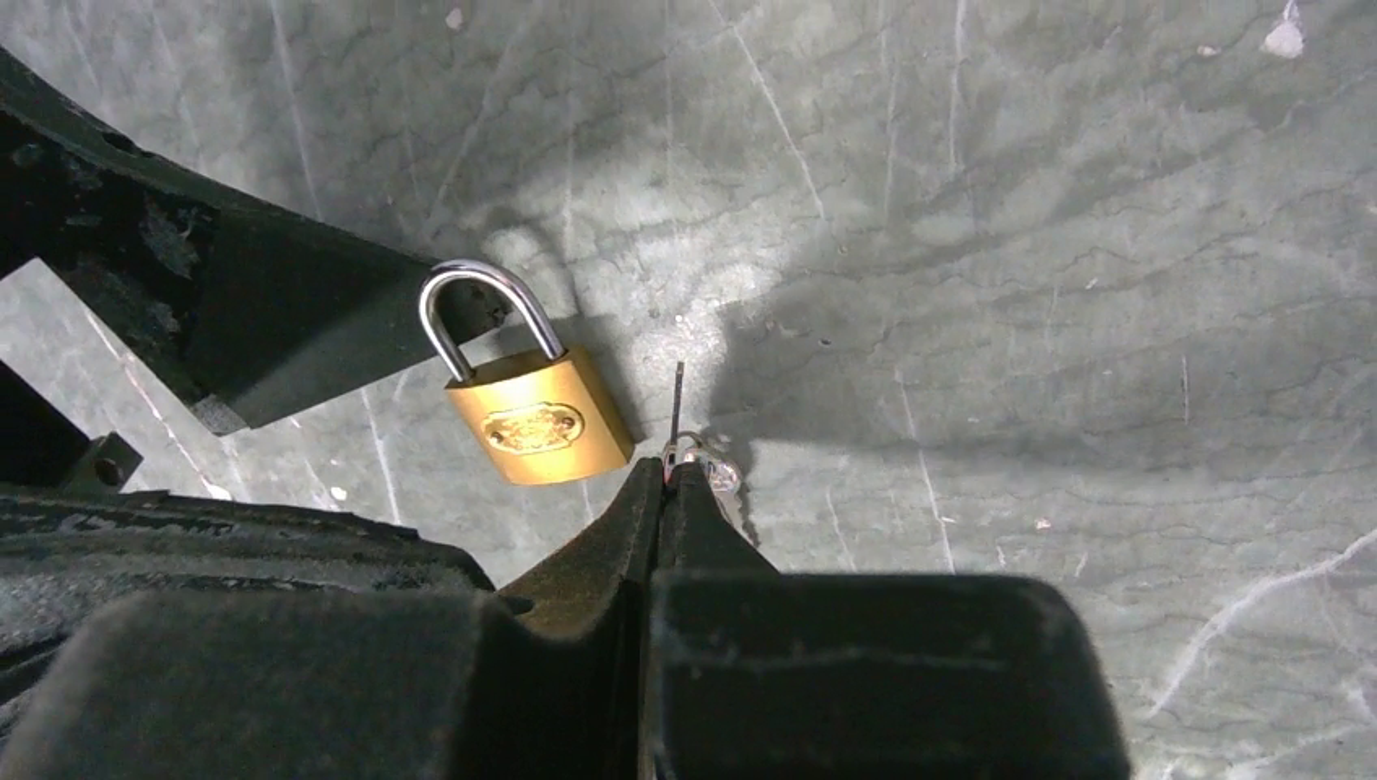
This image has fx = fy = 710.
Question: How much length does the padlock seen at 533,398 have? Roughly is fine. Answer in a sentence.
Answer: The real-world length of the padlock seen at 533,398 comes to approximately 2 in.

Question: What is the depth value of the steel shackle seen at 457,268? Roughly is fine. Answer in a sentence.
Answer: In this image, the depth of the steel shackle seen at 457,268 is roughly 6 in.

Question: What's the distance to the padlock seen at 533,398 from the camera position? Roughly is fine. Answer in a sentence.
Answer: The scene depth at the padlock seen at 533,398 is 6 in.

